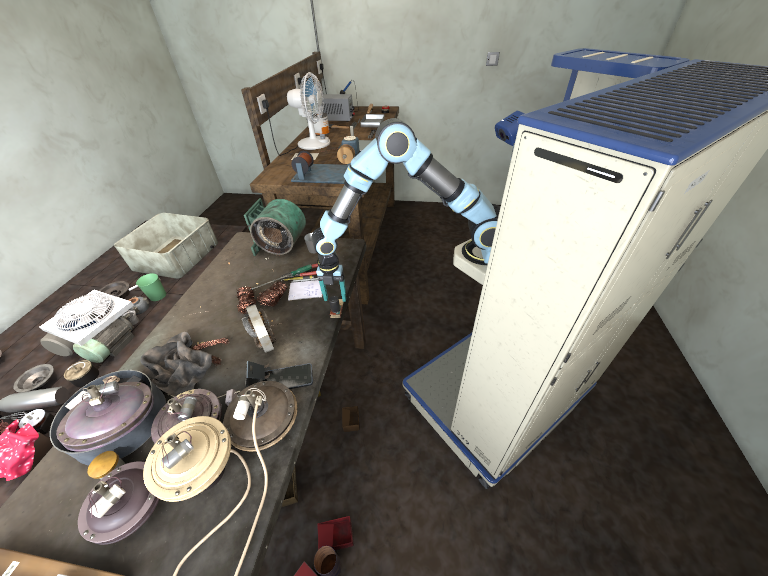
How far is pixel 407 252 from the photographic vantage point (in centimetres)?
273.7

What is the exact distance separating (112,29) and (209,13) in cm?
68.0

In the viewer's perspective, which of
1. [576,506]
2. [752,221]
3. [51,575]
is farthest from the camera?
[752,221]

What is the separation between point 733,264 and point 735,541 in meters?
1.21

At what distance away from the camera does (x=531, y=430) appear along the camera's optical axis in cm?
109.8

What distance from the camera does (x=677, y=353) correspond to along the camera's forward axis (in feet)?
6.33

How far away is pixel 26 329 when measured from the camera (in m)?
1.84

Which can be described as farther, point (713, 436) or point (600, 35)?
point (600, 35)

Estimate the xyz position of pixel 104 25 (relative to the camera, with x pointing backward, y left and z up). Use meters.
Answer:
(-2.256, 1.897, 1.782)

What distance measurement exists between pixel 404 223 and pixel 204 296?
2062mm

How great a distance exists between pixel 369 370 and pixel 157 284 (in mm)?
1326

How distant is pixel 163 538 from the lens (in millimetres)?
741

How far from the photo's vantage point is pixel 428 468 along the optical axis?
1522 millimetres

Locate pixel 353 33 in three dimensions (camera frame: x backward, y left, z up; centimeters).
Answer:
(-251.4, 23.1, 192.5)

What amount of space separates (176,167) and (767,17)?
154.84 inches

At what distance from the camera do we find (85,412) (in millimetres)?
810

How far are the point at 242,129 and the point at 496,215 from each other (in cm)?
300.8

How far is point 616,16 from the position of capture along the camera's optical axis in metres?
2.23

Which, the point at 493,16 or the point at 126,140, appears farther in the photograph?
the point at 126,140

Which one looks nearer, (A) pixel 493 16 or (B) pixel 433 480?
(B) pixel 433 480

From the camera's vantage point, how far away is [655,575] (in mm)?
1227

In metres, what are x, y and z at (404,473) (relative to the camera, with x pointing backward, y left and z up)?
(-1.510, -0.093, -0.843)

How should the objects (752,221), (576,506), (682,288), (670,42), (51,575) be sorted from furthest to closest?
(670,42) > (682,288) > (752,221) > (576,506) > (51,575)
